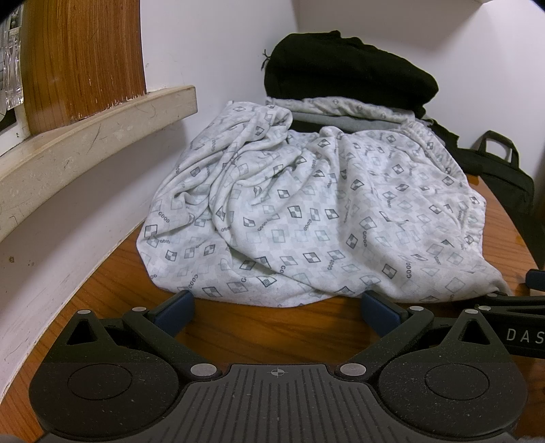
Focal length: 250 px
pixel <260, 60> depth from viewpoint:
38.4 cm
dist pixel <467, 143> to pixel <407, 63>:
46.5 cm
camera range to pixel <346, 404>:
4.4 cm
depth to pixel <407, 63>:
33.3 cm
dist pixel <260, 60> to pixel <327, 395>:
47.1 cm
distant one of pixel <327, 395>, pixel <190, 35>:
Pixel <190, 35>
